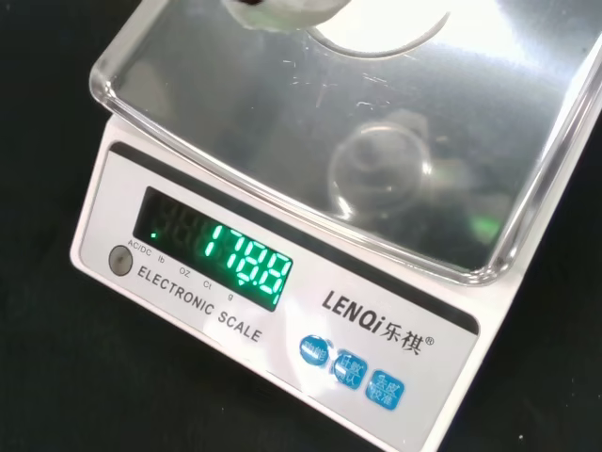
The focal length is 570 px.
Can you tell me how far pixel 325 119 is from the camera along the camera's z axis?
227 millimetres

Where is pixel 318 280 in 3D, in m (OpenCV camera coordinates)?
(0.006, 0.022, 0.235)

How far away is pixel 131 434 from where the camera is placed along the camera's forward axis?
26.8cm

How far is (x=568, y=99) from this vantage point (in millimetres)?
216

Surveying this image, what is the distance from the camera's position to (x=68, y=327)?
0.950 feet

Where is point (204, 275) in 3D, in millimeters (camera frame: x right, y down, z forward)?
(-44, 22, 255)

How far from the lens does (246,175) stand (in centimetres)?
22.2

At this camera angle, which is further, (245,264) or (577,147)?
(245,264)

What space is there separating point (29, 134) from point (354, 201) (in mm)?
214

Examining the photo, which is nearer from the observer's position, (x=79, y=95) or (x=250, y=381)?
(x=250, y=381)

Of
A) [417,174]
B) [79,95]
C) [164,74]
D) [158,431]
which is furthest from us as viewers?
[79,95]

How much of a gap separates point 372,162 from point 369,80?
0.036 m

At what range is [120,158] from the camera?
0.860ft

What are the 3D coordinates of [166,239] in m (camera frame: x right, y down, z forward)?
(-0.062, 0.006, 0.260)

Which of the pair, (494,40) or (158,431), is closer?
(494,40)

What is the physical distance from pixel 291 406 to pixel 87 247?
12.1cm

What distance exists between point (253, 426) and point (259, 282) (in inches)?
2.71

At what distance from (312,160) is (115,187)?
100mm

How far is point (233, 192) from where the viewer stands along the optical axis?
9.64 inches

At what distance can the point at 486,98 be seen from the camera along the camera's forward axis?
8.70 inches

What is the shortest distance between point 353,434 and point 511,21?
0.185m

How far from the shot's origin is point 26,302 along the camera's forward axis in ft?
0.974

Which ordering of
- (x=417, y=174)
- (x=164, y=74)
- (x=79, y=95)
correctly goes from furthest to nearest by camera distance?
(x=79, y=95) → (x=164, y=74) → (x=417, y=174)
